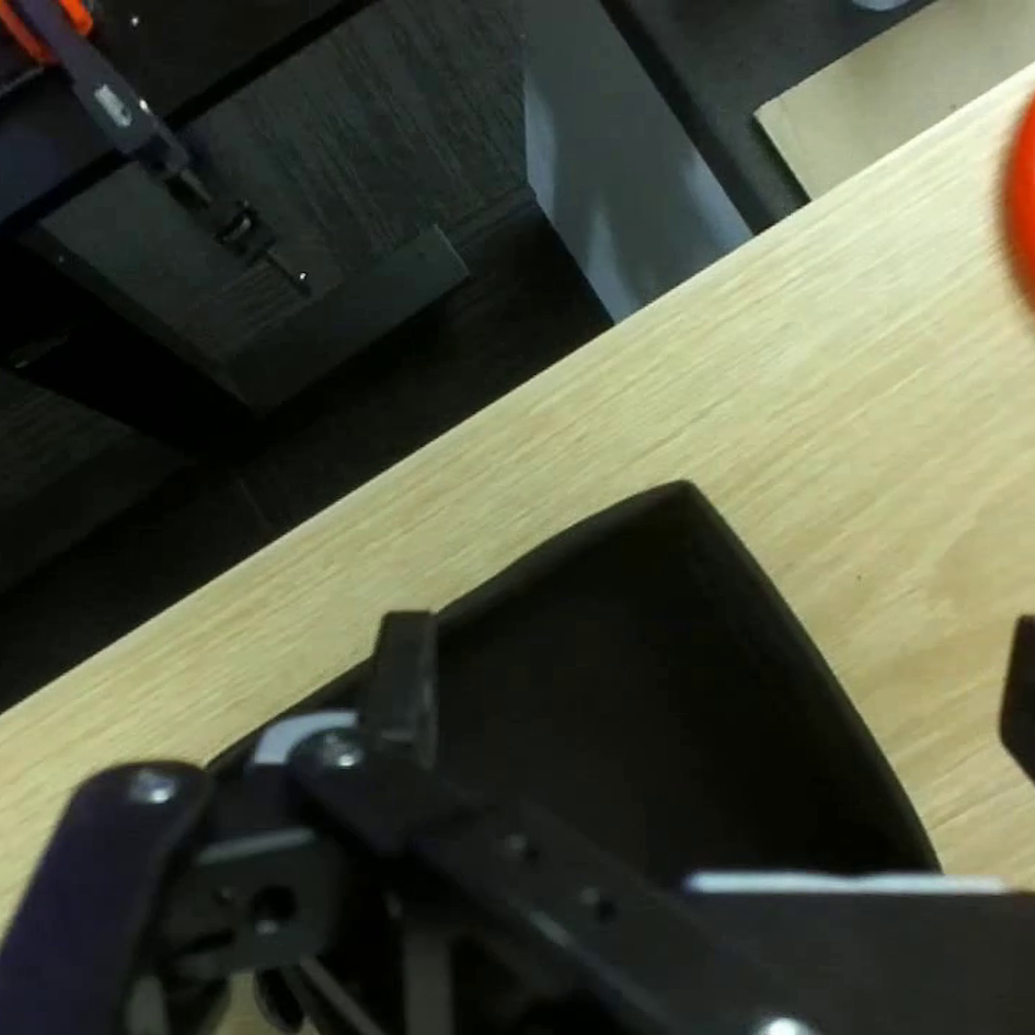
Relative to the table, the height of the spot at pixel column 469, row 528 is 0.0 cm.
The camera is 35.8 cm above the table.
